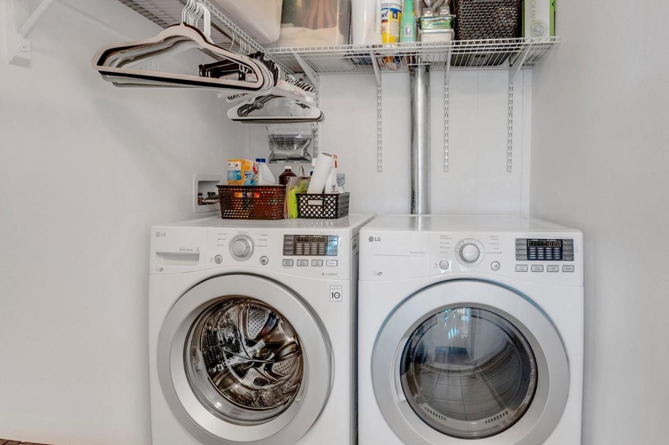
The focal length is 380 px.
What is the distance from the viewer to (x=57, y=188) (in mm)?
1182

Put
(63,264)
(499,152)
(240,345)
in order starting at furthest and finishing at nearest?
(499,152)
(240,345)
(63,264)

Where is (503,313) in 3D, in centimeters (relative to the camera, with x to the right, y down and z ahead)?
(53, 28, 116)

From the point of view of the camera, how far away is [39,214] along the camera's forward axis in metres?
1.14

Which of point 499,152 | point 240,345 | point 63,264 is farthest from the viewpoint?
point 499,152

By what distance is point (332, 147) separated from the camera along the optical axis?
209cm

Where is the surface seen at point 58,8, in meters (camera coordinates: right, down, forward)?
(-0.77, -0.61, 1.15)

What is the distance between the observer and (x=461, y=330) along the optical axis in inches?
49.5

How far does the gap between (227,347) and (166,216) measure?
57 cm

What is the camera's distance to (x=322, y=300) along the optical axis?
125 cm

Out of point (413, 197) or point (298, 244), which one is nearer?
point (298, 244)

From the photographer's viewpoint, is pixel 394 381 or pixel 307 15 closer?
pixel 394 381

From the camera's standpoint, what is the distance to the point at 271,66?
1.55 meters

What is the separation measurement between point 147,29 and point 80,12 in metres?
0.32

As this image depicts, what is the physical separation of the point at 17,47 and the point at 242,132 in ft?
3.86

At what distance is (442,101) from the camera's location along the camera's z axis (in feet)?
6.34

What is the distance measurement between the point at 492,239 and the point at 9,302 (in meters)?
1.34

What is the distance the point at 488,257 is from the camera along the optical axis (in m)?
1.17

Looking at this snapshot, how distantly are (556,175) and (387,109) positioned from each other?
35.8 inches

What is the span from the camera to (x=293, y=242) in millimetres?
1266

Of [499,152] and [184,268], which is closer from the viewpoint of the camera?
[184,268]

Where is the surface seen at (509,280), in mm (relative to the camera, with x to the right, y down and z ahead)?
(557, 182, 1161)

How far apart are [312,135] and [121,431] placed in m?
1.43
